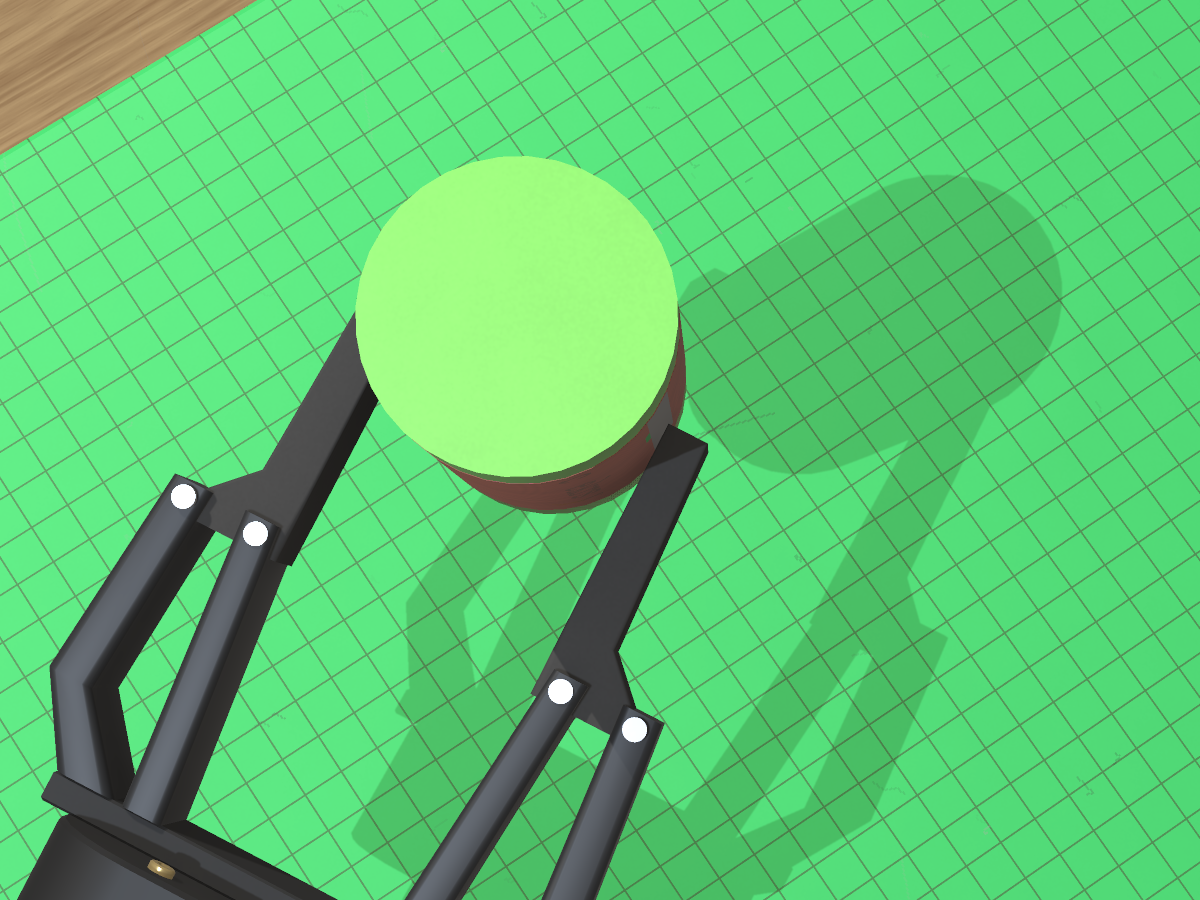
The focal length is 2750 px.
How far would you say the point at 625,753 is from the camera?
497mm

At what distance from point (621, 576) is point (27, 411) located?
0.908 ft

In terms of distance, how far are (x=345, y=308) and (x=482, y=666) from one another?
0.104 m

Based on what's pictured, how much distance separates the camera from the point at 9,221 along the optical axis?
74.0cm

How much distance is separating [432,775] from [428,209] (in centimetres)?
28.9

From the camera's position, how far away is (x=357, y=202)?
0.745 metres

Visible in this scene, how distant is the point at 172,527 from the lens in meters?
0.505

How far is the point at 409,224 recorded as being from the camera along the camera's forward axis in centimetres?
44.9

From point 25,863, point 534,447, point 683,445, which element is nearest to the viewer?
point 534,447

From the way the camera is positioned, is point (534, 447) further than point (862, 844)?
No

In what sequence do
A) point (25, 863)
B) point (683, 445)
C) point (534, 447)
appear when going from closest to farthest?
point (534, 447) → point (683, 445) → point (25, 863)

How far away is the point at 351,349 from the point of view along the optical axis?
1.666 feet

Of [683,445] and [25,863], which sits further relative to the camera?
[25,863]

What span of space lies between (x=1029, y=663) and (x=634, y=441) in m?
0.284

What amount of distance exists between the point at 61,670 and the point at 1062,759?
0.308 metres

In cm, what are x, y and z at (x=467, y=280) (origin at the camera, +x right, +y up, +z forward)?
(-2.2, 2.8, 44.8)

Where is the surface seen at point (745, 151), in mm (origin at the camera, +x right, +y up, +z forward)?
(40, 81, 752)

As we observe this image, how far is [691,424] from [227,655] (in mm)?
253

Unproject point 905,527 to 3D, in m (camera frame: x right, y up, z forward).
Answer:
(0.081, -0.021, 0.729)

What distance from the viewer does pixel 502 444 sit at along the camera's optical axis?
0.446 metres

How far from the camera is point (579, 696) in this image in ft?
1.634

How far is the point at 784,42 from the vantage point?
29.90 inches
